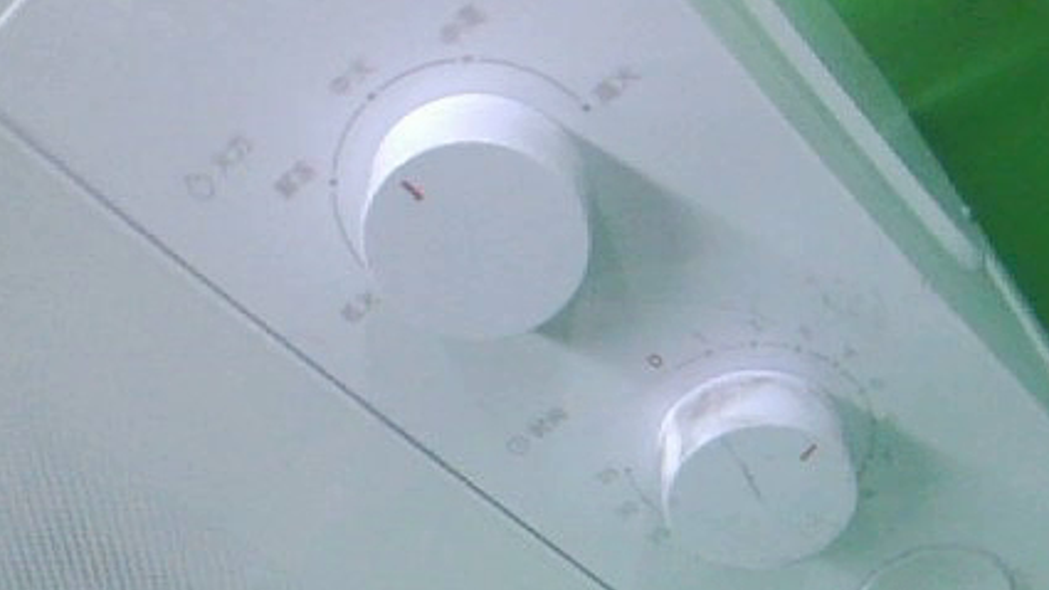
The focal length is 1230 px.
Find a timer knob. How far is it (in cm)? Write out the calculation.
Location: (475, 216)
Edges: (476, 95), (476, 339)
Apparent size = 339 - 95 = 244 px
Real size: about 4.0 cm
Distance = focal length * real size / apparent size = 1230 * 4.0 / 244 = 20.2 cm
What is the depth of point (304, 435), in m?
0.237
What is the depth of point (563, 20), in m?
0.193
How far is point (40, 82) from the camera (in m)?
0.197
